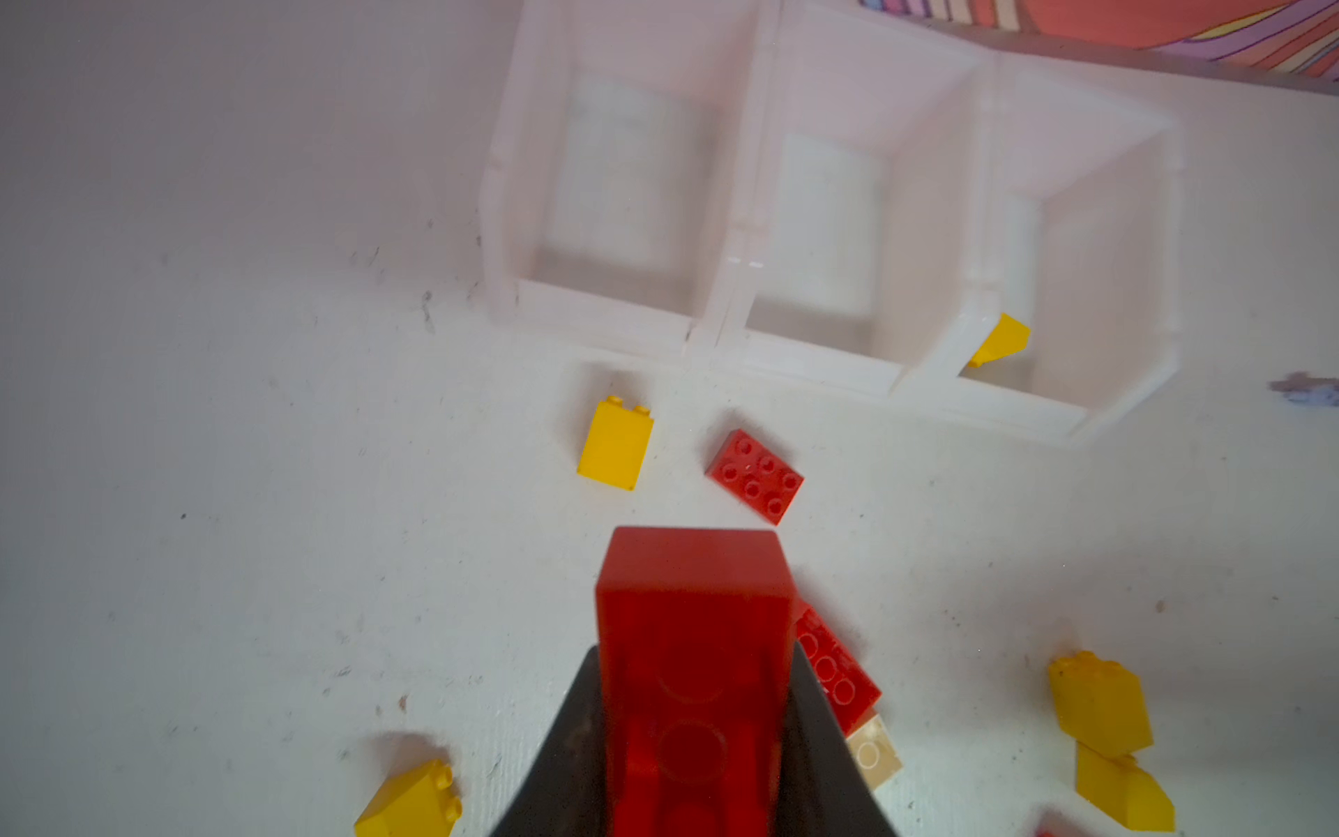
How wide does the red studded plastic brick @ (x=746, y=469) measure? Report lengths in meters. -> It's about 0.031 m across.
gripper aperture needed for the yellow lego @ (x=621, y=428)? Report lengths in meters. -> That'd be about 0.032 m.
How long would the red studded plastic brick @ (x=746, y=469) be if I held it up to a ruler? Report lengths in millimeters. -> Probably 49 mm.
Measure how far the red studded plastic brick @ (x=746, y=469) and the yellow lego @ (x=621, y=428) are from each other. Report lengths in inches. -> Straight line: 3.0 in.
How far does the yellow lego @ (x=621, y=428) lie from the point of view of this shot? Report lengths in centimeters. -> Somewhere near 25.0 cm.
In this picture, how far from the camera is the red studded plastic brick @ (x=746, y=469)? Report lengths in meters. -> 0.270 m.
